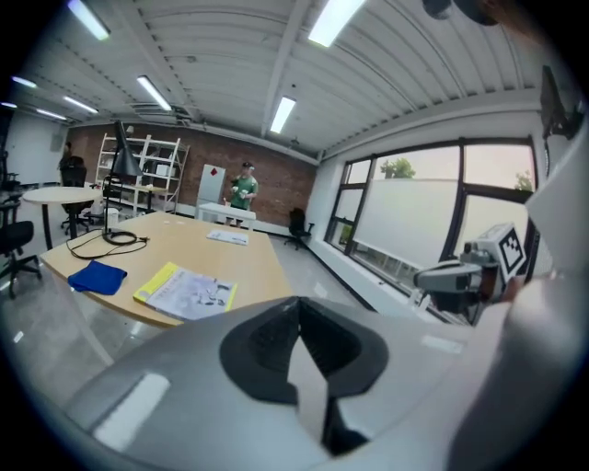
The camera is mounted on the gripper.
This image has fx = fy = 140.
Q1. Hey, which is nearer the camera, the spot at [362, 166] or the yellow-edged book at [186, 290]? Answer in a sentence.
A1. For the spot at [362, 166] versus the yellow-edged book at [186, 290], closer to the camera is the yellow-edged book at [186, 290].

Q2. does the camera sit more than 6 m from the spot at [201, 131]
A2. No

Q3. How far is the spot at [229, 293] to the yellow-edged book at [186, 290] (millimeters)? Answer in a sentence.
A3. A string stretched from the spot at [229, 293] to the yellow-edged book at [186, 290] would measure 127 mm.

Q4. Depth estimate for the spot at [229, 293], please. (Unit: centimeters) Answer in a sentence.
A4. The spot at [229, 293] is at a depth of 37.5 cm.

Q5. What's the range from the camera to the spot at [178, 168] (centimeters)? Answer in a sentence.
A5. In camera coordinates, the spot at [178, 168] has a depth of 275.8 cm.

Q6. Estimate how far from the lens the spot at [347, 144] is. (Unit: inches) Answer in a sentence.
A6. From where the picture was taken, the spot at [347, 144] is about 99.7 in away.

